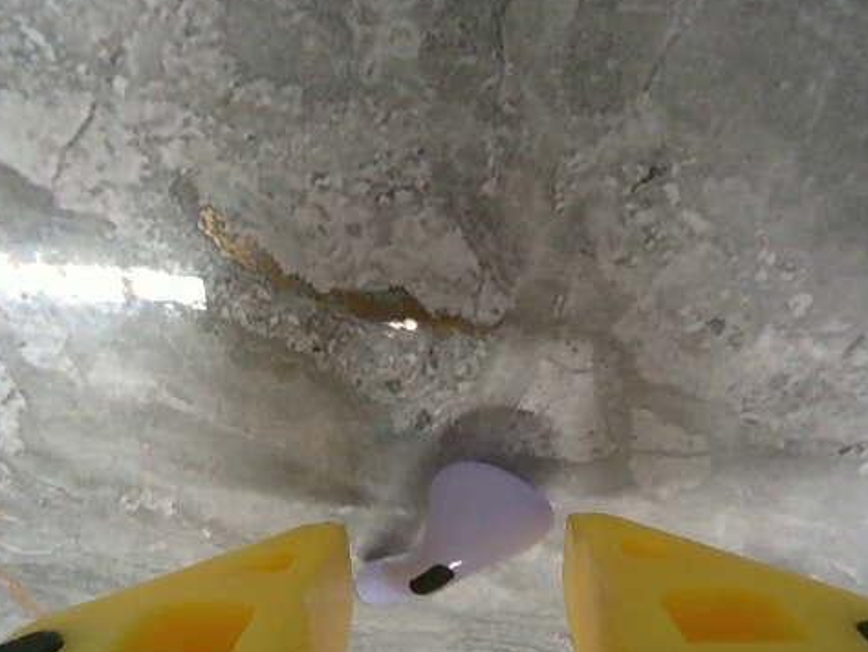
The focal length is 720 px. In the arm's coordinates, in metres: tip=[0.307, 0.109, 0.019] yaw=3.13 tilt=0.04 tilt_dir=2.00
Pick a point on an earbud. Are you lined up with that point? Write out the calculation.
Earbud: pixel (489, 517)
Where the gripper would land: (457, 551)
Error right in the image ≈ 0.005 m
Error up in the image ≈ 0.004 m
Image right, in the arm's axes = (cos(yaw), sin(yaw)) = (cos(3.13), sin(3.13)) = (-1.000, 0.012)
Image up, in the arm's axes = (-sin(yaw), cos(yaw)) = (-0.012, -1.000)
Move = error right × image right + error up × image up = 0.005 × (-1.000, 0.012) + 0.004 × (-0.012, -1.000) = (-0.005, -0.004) m
Target = tip + move = (0.307, 0.109) + (-0.005, -0.004) = (0.302, 0.105) m
Length of the move = √((-0.005)² + (-0.004)²) = 0.006 m
Lined up (within 0.02 m)? 0.006 < 0.02, so yes
